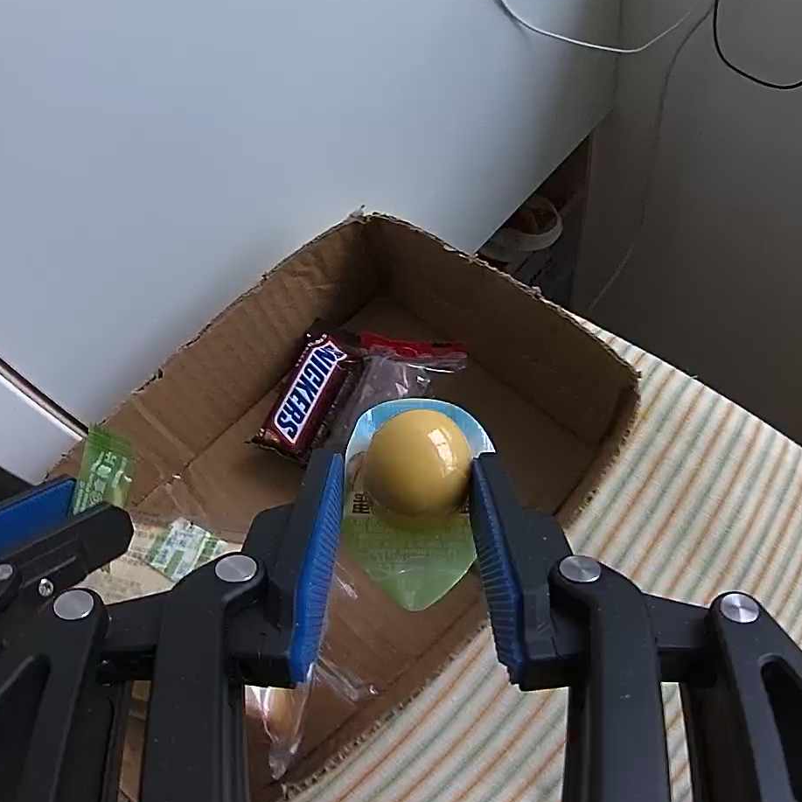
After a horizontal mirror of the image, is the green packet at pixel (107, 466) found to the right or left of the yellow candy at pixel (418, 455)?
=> right
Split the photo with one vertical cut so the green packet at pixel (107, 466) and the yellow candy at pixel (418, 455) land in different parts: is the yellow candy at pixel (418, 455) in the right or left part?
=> right
